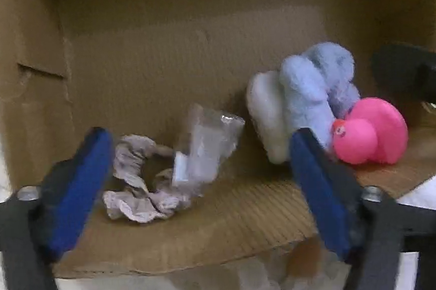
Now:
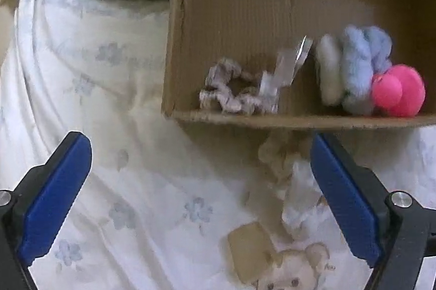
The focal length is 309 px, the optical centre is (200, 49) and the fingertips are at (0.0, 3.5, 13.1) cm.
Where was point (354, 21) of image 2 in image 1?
[295, 41]
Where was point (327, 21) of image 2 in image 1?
[260, 46]
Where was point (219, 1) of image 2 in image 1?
[107, 58]
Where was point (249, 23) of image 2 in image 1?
[152, 78]
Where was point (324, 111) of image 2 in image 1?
[274, 170]
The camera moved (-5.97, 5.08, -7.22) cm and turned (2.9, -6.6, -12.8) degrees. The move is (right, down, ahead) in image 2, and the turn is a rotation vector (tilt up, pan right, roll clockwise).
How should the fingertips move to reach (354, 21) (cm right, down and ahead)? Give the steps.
In image 1: (295, 41)
Lens distortion: large, but it mostly cancels out here
Without the rotation = (295, 41) rotated by (-2.9, 6.6, 12.8) degrees = (333, 83)
Shift in y = 83 - 21 = 62 px
Pixels from centre = 83 - 49 = 34 px
Depth = (focal length * move down - pixels from centre * move ahead) / shift = (309 * 5.08 - 34 * (-7.22)) / 62 = (1569.72 - (-245.48)) / 62 = 1815.2 / 62 = 29.3 cm
Right of the camera: about 15.9 cm
Down from the camera: about -2.9 cm
Offset = (right, down, depth) - fingertips = (15.9, -2.9, 29.3) - (0.0, 3.5, 13.1) = (15.9, -6.4, 16.2) cm
Between the fingers? no
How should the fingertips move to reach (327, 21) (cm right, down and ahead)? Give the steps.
In image 1: (260, 46)
Lens distortion: small
Without the rotation = (260, 46) rotated by (-2.9, 6.6, 12.8) degrees = (295, 80)
Shift in y = 80 - 21 = 59 px
Pixels from centre = 80 - 49 = 31 px
Depth = (focal length * move down - pixels from centre * move ahead) / shift = (309 * 5.08 - 31 * (-7.22)) / 59 = (1569.72 - (-223.82)) / 59 = 1793.54 / 59 = 30.4 cm
Right of the camera: about 13.3 cm
Down from the camera: about -2.9 cm
Offset = (right, down, depth) - fingertips = (13.3, -2.9, 30.4) - (0.0, 3.5, 13.1) = (13.3, -6.4, 17.3) cm
Between the fingers? no
